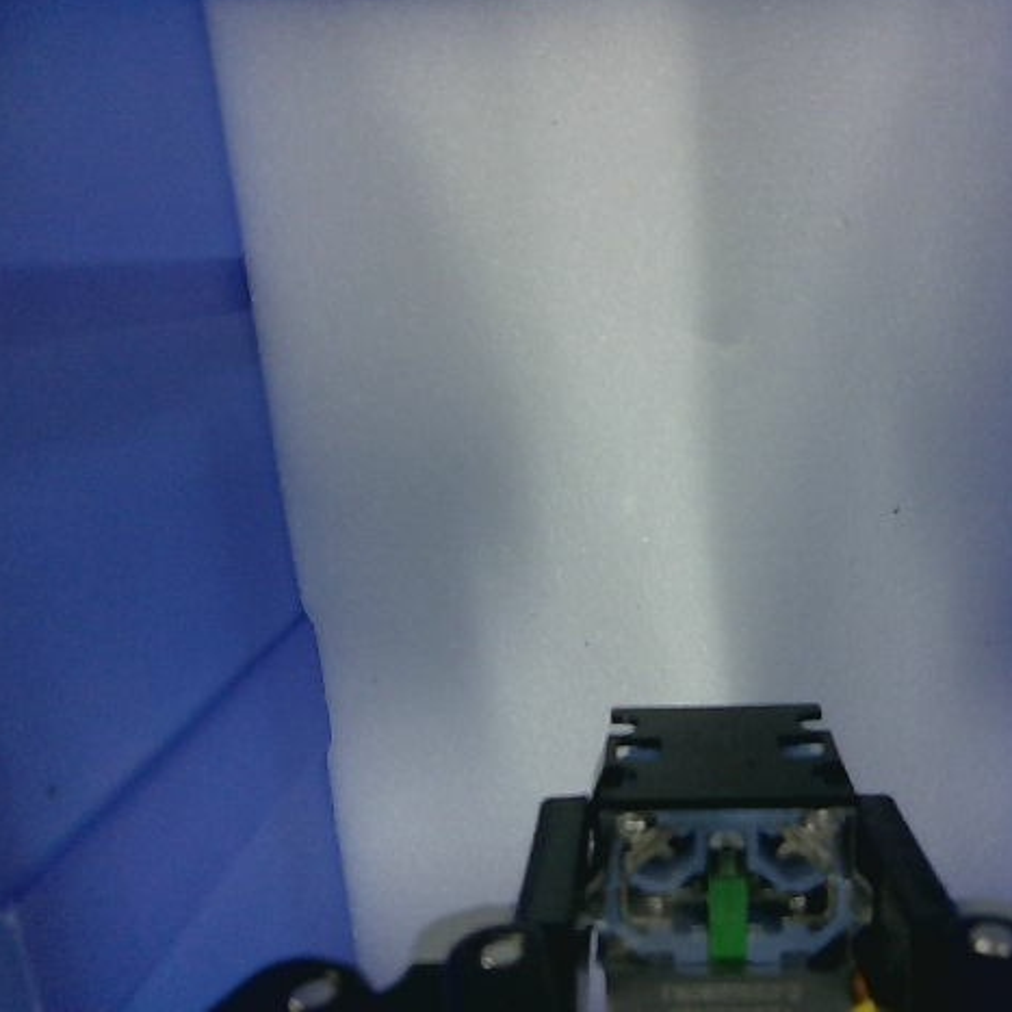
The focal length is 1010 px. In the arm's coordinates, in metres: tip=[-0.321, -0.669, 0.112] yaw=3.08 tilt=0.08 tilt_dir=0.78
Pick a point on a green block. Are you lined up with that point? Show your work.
Green block: at (722, 893)
Going straight down, the gripper lands at: (715, 854)
Error right in the picture ~ 0.001 m
Error up in the picture ~ 0.008 m, ignoring height (the point only appears below the landing spot because of the viewpoint)
Picture right, in the arm's axes = (cos(yaw), sin(yaw)) = (cos(3.08), sin(3.08)) = (-0.998, 0.062)
Picture up, in the arm's axes = (-sin(yaw), cos(yaw)) = (-0.062, -0.998)
Move = error right * picture right + error up * picture up = 0.001 * (-0.998, 0.062) + 0.008 * (-0.062, -0.998) = (-0.001, -0.008) m
New position = tip + move = (-0.321, -0.669) + (-0.001, -0.008) = (-0.322, -0.677) m
Length of the move = sqrt((-0.001)**2 + (-0.008)**2) = 0.008 m
Lined up (within 0.02 m)? 0.008 < 0.02, so yes
